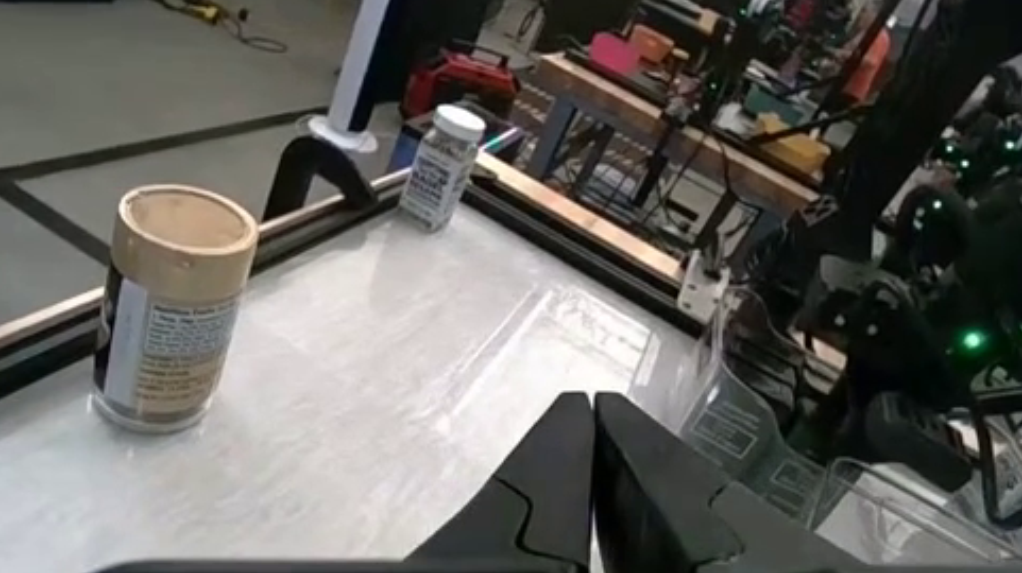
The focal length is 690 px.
The span of the white-lidded jar from edge to edge is 0.050 meters.
A straight line from the white-lidded jar at (445, 162) to the tan-topped spice container at (168, 313) would be 0.349 meters long.
At its longest, the white-lidded jar measures roughly 0.112 meters.
